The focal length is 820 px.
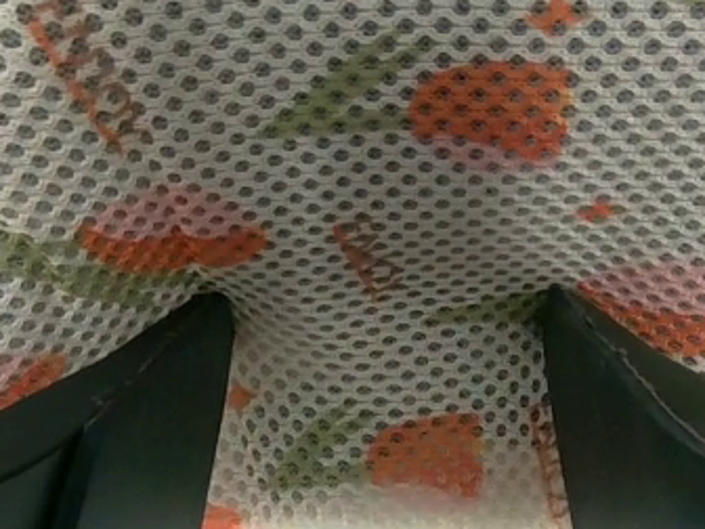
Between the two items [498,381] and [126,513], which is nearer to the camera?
[126,513]

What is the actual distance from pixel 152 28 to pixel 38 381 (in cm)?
6.8

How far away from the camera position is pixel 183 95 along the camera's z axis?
122 mm

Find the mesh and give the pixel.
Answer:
[389,17]

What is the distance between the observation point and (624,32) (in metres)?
0.12

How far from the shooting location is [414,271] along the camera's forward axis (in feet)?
0.46

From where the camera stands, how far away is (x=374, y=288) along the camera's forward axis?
0.14 m

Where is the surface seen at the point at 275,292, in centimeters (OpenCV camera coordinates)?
(-1.3, 0.4, 14.4)

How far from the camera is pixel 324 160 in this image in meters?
0.13

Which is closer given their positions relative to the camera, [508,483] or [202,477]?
[202,477]

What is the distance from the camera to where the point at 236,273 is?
14.3 cm

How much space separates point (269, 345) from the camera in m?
0.15

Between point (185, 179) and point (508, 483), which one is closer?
point (185, 179)

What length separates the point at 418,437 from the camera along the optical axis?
15.5cm

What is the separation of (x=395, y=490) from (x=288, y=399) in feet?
0.09

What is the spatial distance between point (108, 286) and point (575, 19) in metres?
0.09

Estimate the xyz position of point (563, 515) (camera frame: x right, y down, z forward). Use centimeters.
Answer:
(4.0, 4.7, 16.1)

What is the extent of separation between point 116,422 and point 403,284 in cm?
6.0
